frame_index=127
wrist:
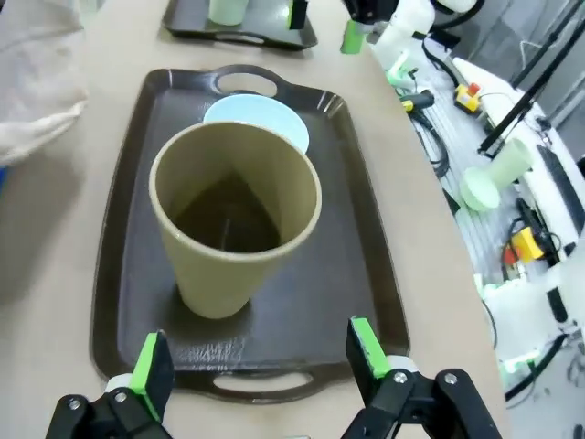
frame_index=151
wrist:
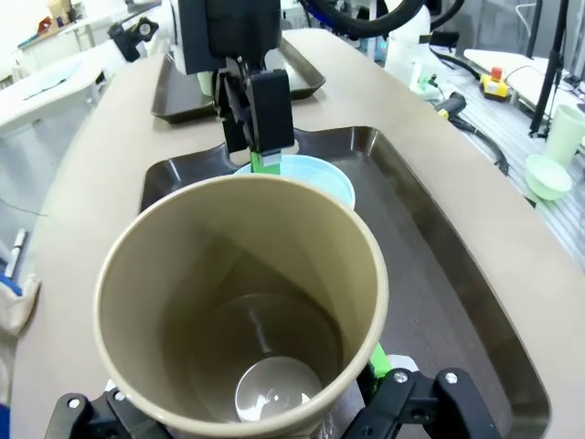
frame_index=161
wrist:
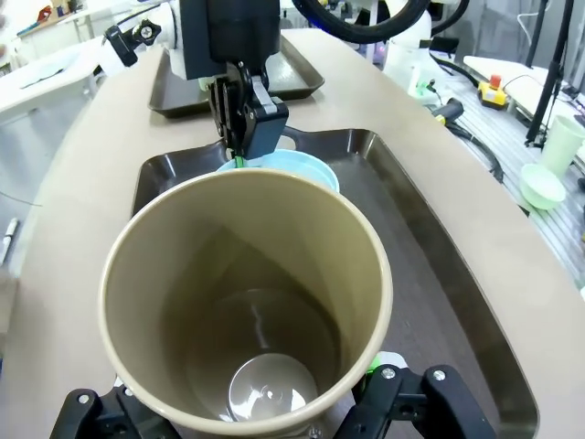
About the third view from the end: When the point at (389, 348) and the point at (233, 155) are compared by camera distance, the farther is the point at (389, 348).
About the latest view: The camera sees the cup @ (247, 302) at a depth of 18.8 centimetres.
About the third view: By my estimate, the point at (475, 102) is 85.4 centimetres from the camera.
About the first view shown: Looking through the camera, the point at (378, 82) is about 58.2 centimetres away.
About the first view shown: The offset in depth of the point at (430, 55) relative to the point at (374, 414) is 82.1 centimetres.
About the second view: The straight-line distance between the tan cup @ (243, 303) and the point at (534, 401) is 22.4 centimetres.
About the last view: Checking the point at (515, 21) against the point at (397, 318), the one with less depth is the point at (397, 318).
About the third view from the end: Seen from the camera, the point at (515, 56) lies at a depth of 241.1 centimetres.
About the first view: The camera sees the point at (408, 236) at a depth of 40.5 centimetres.
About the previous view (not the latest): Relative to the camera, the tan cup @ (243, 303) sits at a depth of 18.6 centimetres.
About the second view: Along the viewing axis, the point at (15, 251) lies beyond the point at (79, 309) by 121.6 centimetres.
